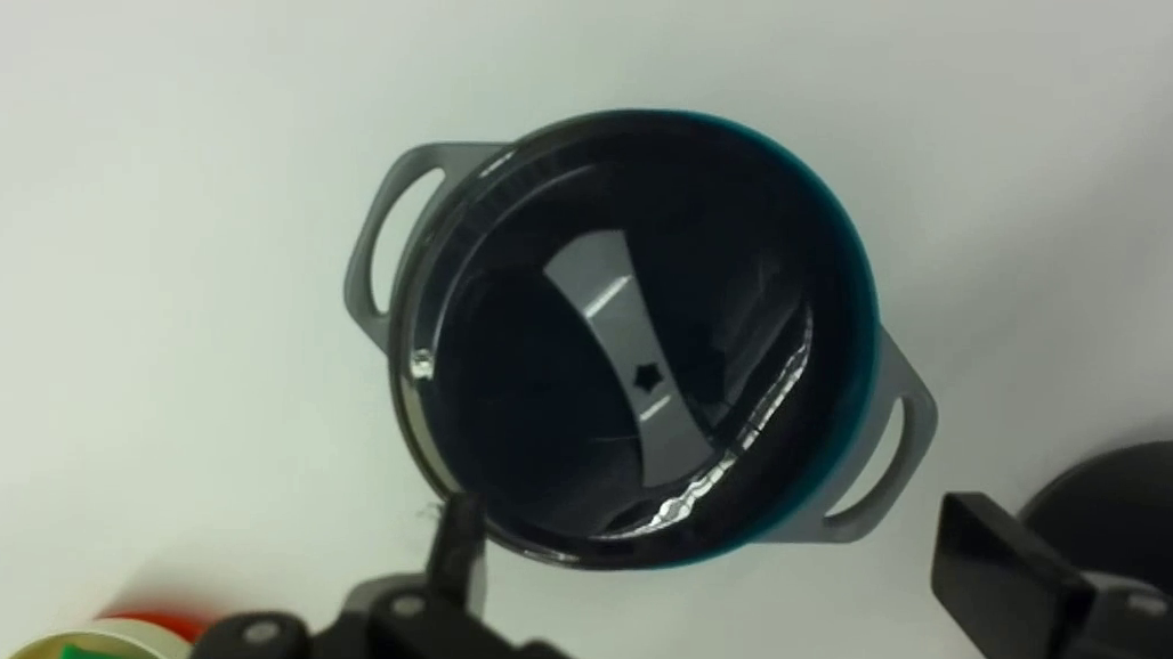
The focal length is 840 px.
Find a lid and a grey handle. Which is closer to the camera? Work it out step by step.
Lid: pixel (620, 334), depth ≈ 18.5 cm
Grey handle: pixel (808, 526), depth ≈ 21.7 cm
Compare the depths: 18.5 < 21.7
Closer to the camera: lid
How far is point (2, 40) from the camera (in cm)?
26.2
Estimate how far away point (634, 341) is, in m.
0.18
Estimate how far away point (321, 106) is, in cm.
26.7
